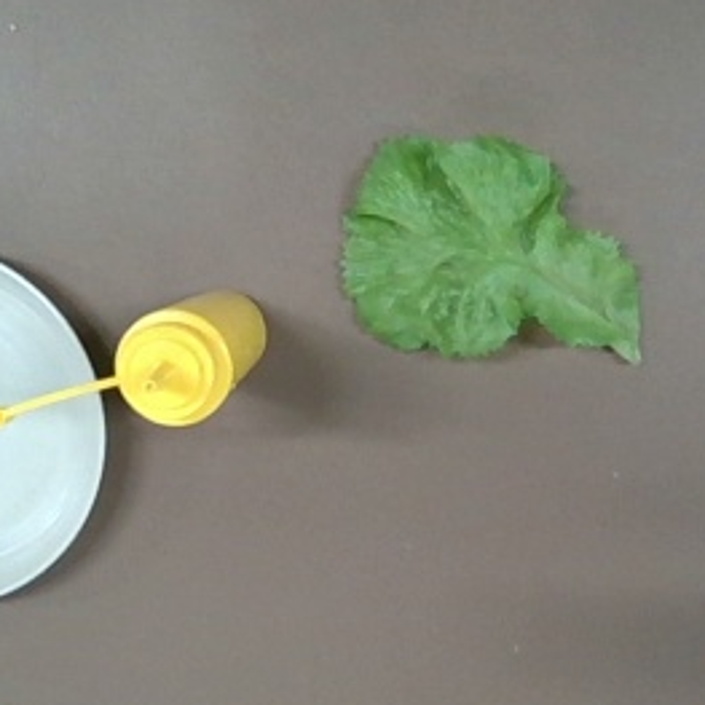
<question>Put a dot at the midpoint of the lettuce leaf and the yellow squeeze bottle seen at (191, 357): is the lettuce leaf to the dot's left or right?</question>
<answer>right</answer>
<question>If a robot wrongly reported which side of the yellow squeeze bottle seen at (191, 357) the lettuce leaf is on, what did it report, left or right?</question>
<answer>left</answer>
